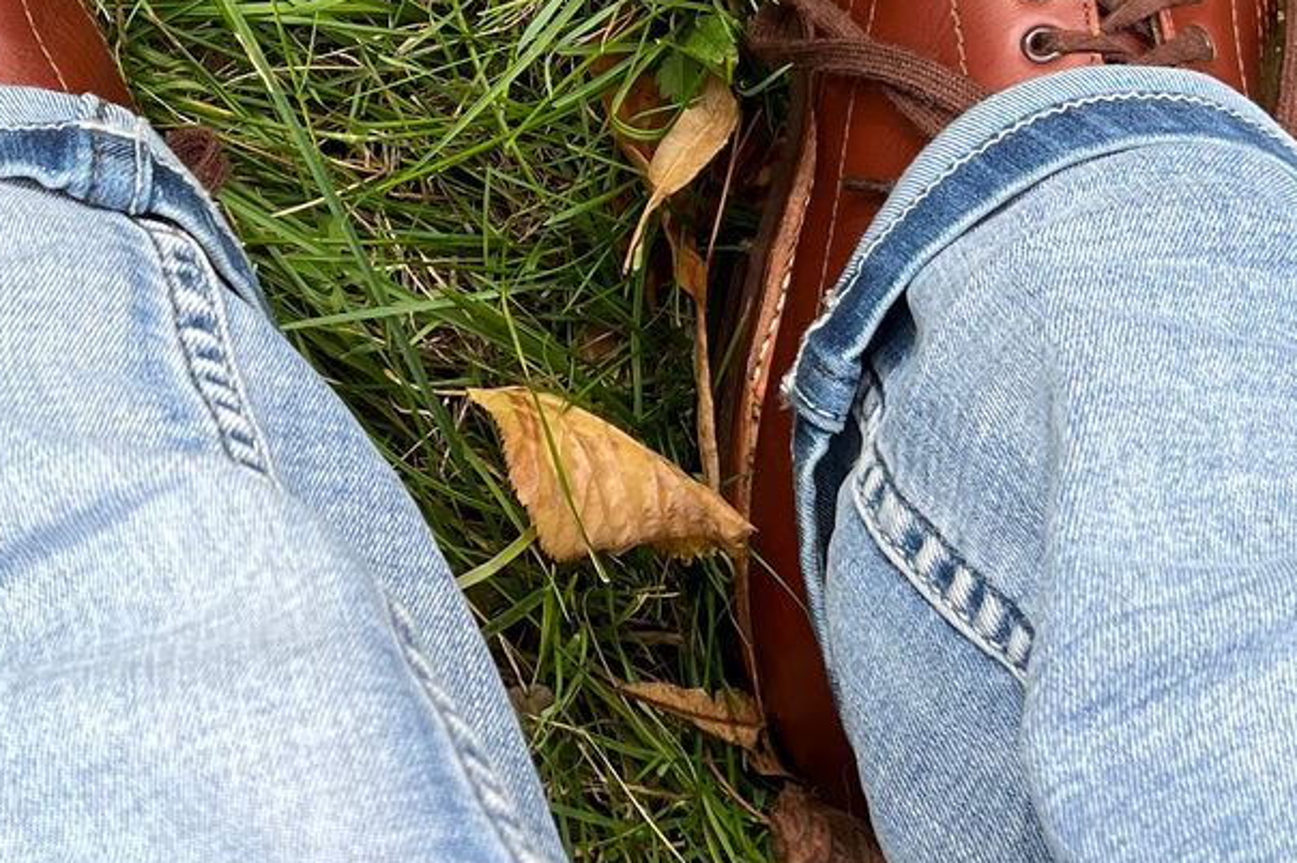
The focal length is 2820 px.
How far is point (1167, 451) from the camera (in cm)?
41.3
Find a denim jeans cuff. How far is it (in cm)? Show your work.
Position in the image: (991, 183)
Edges: (784, 389), (1203, 74)
Size in the image = √((1203 - 784)² + (389 - 74)²) = 524 px
Physical size ≈ 8.7 cm
Distance = focal length × physical size / size in the image = 2820 × 8.7 / 524 = 46.8 cm
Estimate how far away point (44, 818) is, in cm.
37.7
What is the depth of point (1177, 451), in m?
0.412
